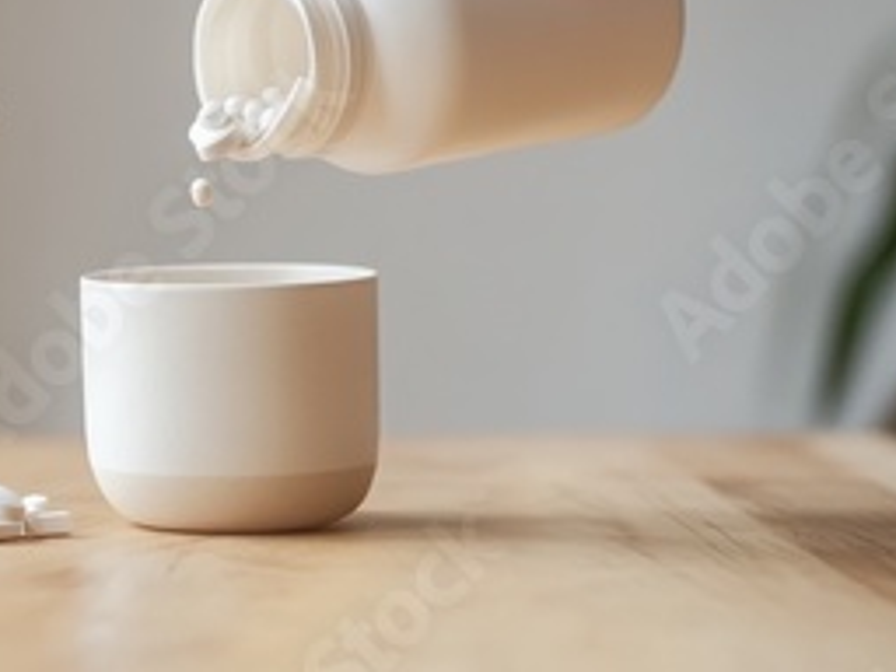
How far is the white ceramic cup located at (232, 393) from where the picture was taken, in centimeters? No need to be exact.
About 78 centimetres.
Quick one: depth of the beige cup base located at (236, 498), in centimeters? No need to be exact.
About 79 centimetres.
Let me know the depth of the white plastic bottle located at (428, 40). (Unit: centimeters) No need to be exact.
About 77 centimetres.
